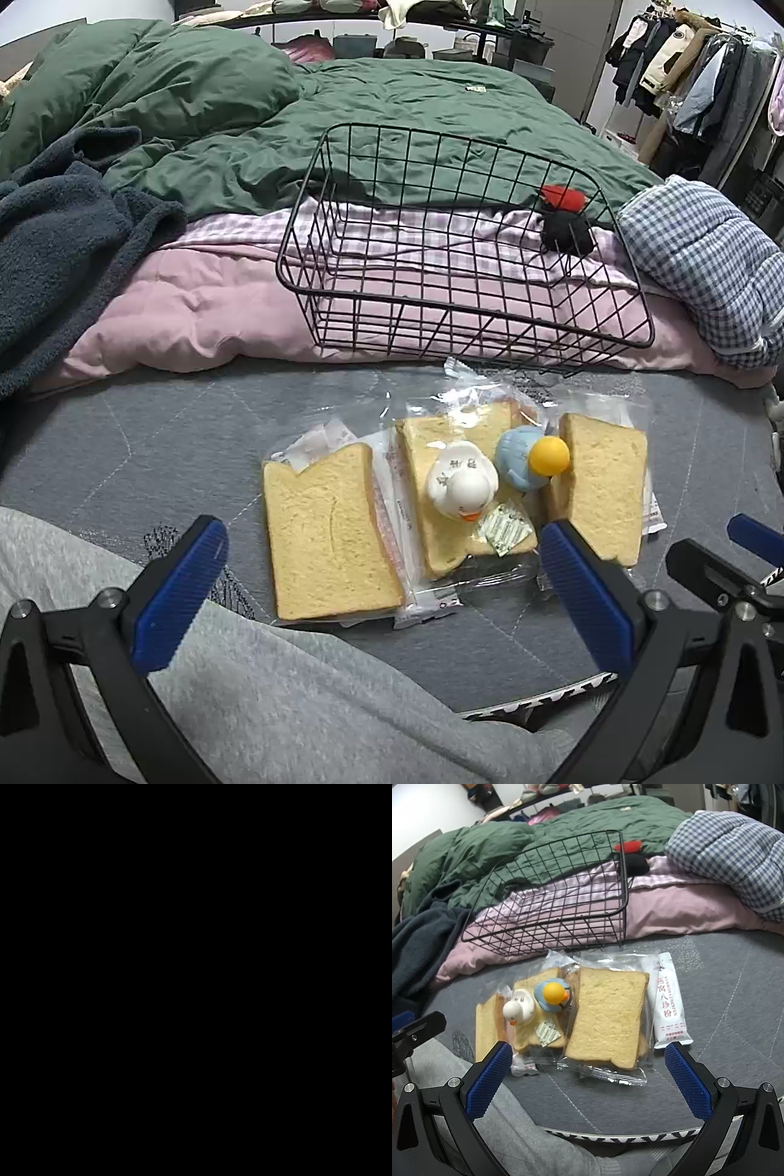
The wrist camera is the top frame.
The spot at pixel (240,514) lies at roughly 24 centimeters from the camera.
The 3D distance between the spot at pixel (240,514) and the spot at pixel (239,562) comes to 4 centimeters.
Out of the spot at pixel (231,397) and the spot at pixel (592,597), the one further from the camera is the spot at pixel (231,397).
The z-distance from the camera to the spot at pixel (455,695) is 21 centimeters.
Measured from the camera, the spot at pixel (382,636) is 23 centimeters away.
